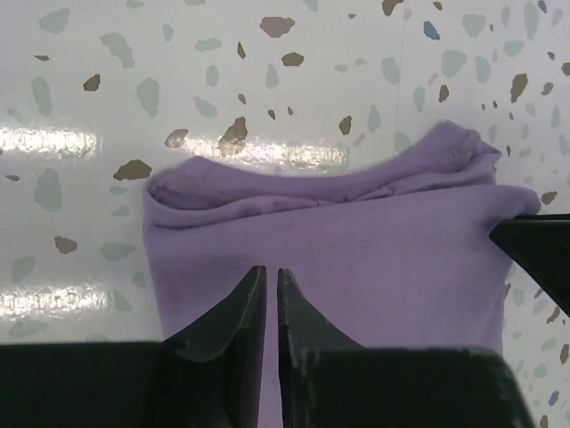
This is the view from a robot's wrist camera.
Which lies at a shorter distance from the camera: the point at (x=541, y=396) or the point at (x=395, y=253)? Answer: The point at (x=395, y=253)
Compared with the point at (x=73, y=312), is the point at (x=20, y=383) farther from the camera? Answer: No
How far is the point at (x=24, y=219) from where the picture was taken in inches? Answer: Approximately 6.8in
